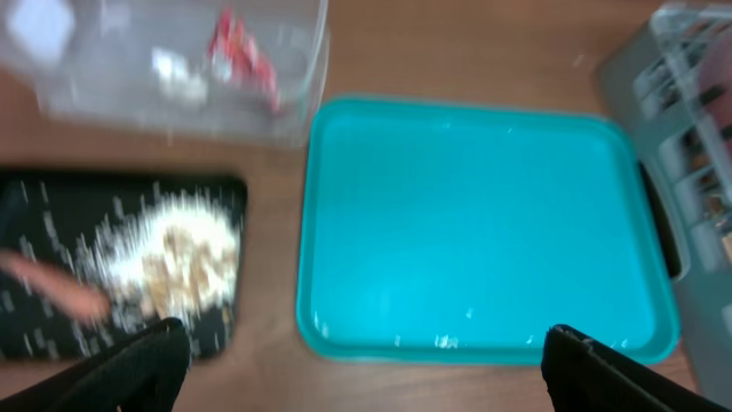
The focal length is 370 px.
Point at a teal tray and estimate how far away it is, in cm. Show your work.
Location: (480, 218)
Edge pixels: (302, 226), (658, 243)
Size in pixels = sqrt((658 - 302)^2 + (243 - 226)^2) = 356 px
Physical size: about 41.8 cm
Distance from the camera = focal length * physical size / size in pixels = 370 * 41.8 / 356 = 43.4 cm
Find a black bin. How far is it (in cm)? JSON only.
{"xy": [69, 218], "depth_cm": 38.5}
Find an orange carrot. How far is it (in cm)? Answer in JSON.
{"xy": [52, 285], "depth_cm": 35.9}
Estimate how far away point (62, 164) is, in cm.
40.8
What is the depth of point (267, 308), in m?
0.379
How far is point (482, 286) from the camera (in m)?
0.410
